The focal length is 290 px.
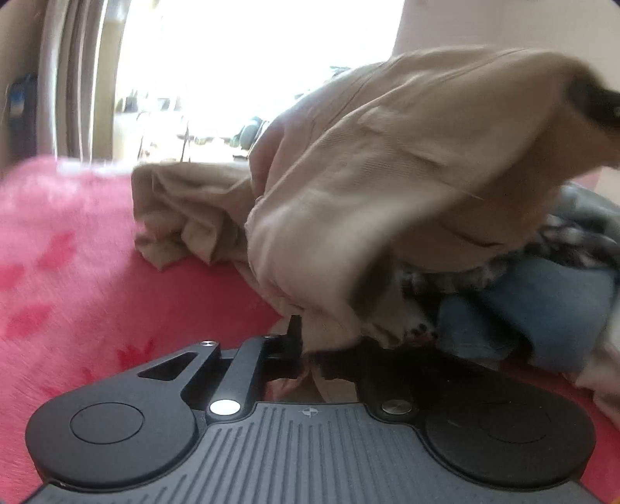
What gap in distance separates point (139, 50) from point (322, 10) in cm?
137.0

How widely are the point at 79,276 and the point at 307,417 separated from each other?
0.978 feet

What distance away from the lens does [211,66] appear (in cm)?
185.8

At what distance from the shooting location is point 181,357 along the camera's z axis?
0.269ft

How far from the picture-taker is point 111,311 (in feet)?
0.69

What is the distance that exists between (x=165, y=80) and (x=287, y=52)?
0.99m

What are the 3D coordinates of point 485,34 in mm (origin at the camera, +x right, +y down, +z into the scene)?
(887, -1104, 935)

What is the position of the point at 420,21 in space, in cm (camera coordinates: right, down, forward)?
(55.6, -117.1, 103.5)

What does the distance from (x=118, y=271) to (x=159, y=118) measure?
1927 millimetres

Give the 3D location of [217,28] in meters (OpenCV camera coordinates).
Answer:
(-0.766, -1.803, 1.710)

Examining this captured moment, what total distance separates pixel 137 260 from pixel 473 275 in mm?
371

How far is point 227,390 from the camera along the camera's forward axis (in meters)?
0.07

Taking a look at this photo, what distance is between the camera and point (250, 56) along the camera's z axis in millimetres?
1874

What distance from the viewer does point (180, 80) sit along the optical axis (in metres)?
1.80

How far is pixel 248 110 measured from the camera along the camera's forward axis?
82.19 inches

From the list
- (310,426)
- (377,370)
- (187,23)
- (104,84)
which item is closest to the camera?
(310,426)

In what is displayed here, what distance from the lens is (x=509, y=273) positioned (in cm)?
26.9

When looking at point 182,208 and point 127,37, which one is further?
point 127,37

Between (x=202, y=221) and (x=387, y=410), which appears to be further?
(x=202, y=221)

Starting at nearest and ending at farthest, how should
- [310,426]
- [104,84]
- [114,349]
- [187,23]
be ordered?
[310,426]
[114,349]
[104,84]
[187,23]

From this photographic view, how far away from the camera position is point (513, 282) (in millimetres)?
262

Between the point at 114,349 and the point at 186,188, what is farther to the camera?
the point at 186,188

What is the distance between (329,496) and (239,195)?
248mm
